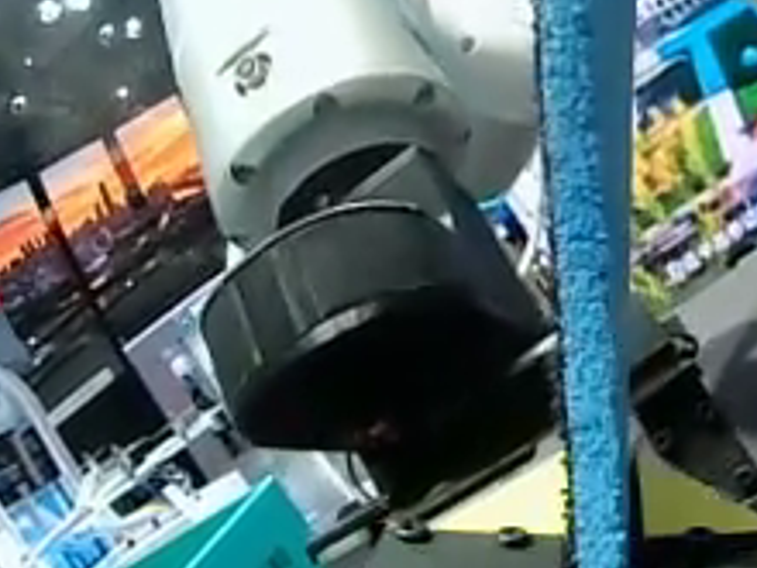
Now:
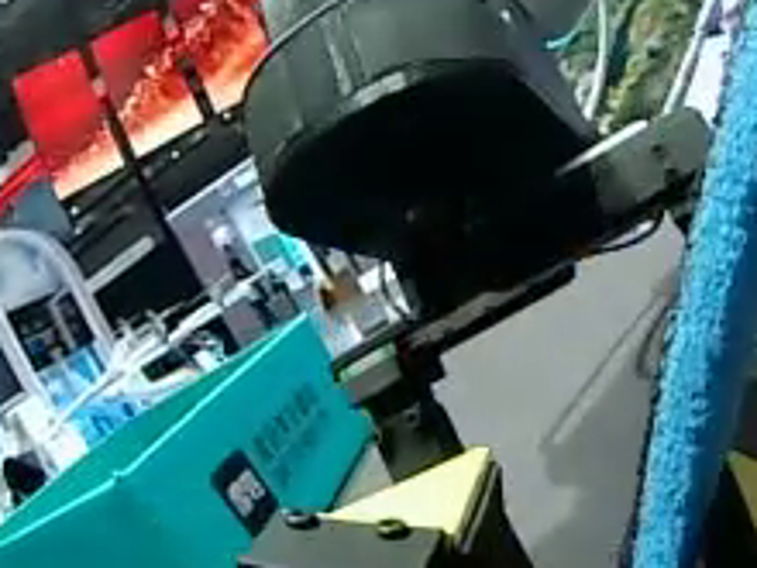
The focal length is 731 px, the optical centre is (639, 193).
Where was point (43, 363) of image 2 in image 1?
[10, 498]
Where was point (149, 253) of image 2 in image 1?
[109, 385]
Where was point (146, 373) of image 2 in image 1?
[115, 509]
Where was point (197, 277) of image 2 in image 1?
[160, 409]
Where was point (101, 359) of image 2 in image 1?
[69, 495]
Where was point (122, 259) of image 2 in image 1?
[82, 392]
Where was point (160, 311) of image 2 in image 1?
[124, 445]
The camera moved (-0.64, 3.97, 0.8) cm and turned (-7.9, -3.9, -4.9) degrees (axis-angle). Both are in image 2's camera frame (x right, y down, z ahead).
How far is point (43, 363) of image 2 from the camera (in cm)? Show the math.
Match in image 1: (10, 498)
Lens distortion: too large to triangulate
Depth ≈ 419.4 cm
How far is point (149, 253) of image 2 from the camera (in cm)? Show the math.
Match in image 1: (109, 385)
Lens distortion: too large to triangulate
Depth ≈ 534.4 cm
